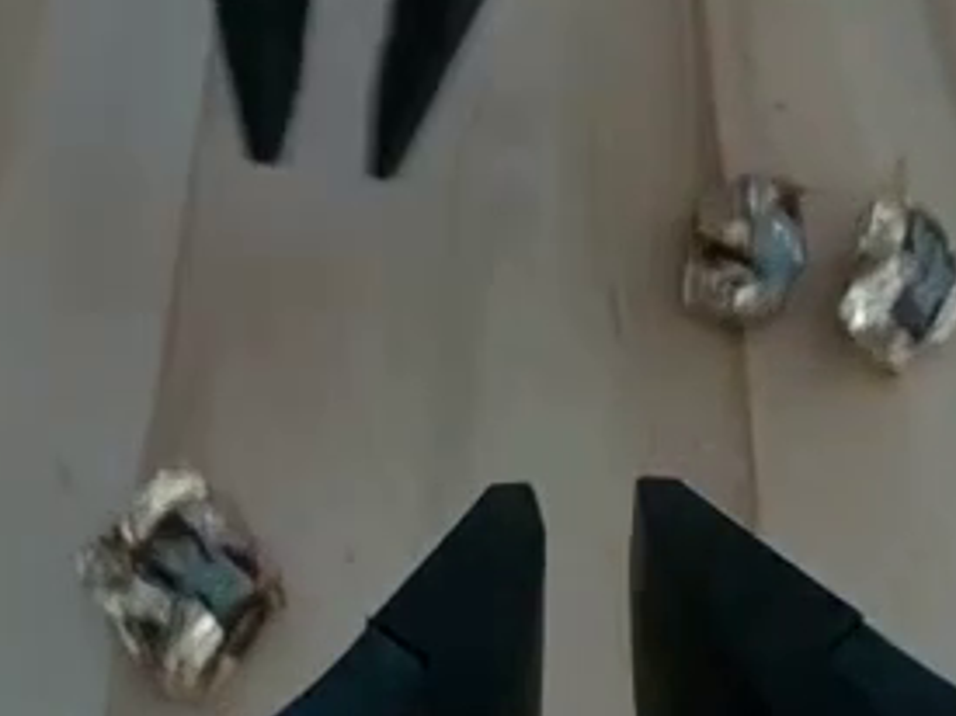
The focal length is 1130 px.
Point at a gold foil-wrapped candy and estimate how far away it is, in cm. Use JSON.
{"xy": [179, 575], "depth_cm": 22.5}
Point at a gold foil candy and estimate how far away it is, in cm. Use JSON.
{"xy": [905, 293], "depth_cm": 26.3}
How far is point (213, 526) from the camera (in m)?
0.236
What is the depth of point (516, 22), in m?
0.316
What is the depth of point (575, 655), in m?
0.238
